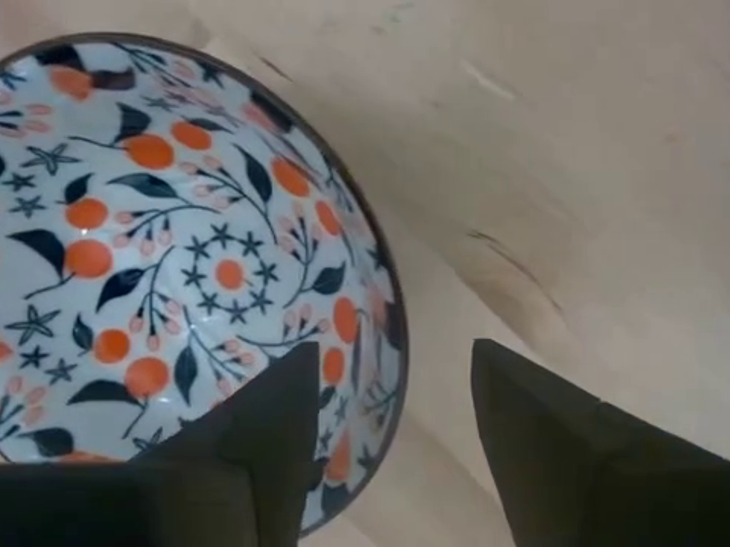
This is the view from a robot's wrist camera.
Q1. Depth of the spot at pixel column 426, row 415 from the viewer? [inches]
A1. It's roughly 6.3 in from the lens.

Q2. Depth of the spot at pixel column 35, row 236 from the viewer? [inches]
A2. It's roughly 5.3 in from the lens.

Q3. Depth of the spot at pixel column 692, row 72 from the viewer? [inches]
A3. It's roughly 4.7 in from the lens.

Q4. Depth of the spot at pixel column 347, row 81 from the viewer? [inches]
A4. It's roughly 5.3 in from the lens.

Q5. Depth of the spot at pixel column 136, row 240 from the viewer? [inches]
A5. It's roughly 5.8 in from the lens.

Q6. Depth of the spot at pixel column 244, row 160 from the viewer? [inches]
A6. It's roughly 5.2 in from the lens.

Q7. How distant is the spot at pixel column 692, row 72 from the spot at pixel column 347, row 81? [inches]
A7. Close to 3.4 in.

Q8. What depth would a depth sensor at the camera report for the spot at pixel column 400, row 170? [inches]
A8. It's roughly 5.5 in from the lens.

